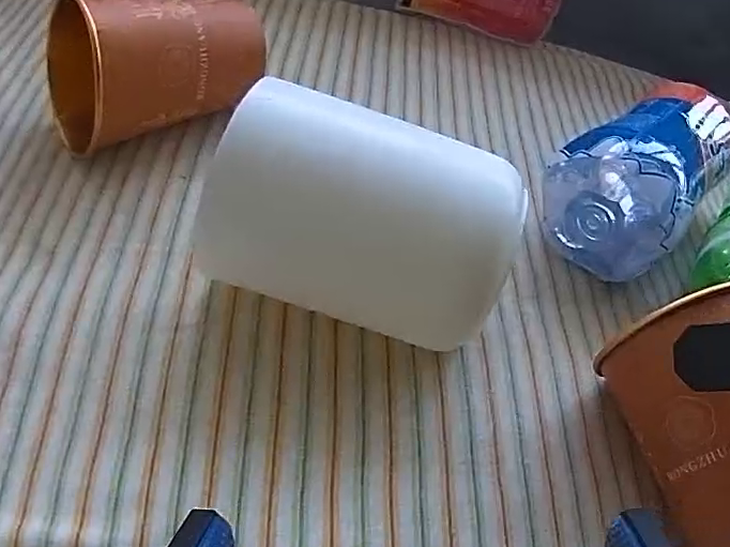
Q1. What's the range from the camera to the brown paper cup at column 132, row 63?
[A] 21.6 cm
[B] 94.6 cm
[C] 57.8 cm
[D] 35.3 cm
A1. [A] 21.6 cm

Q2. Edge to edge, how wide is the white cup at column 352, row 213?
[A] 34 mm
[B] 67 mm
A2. [B] 67 mm

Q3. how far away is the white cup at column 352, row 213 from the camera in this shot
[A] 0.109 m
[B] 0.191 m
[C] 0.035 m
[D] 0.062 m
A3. [B] 0.191 m

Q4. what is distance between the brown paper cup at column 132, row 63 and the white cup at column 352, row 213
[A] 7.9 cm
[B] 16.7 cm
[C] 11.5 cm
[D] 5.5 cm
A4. [C] 11.5 cm

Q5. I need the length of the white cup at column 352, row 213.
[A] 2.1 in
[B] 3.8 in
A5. [B] 3.8 in

